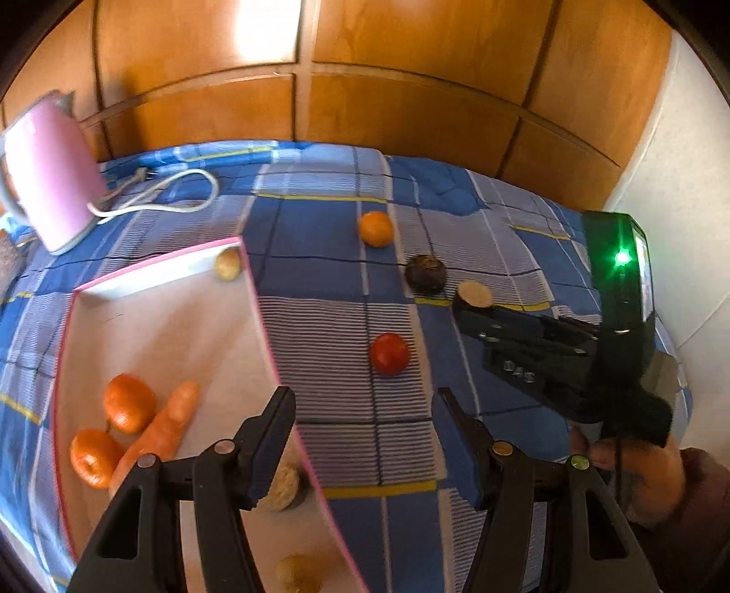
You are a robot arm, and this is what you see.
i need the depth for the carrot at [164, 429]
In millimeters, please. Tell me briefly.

That's 128 mm.

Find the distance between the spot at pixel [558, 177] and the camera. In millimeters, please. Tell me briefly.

Roughly 456 mm from the viewpoint.

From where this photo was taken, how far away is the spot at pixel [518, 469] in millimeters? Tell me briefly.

That's 63 mm.

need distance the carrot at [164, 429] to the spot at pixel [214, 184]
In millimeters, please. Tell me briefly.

Around 311 mm.

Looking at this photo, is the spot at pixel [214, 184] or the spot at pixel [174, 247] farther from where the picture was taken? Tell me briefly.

It would be the spot at pixel [214, 184].

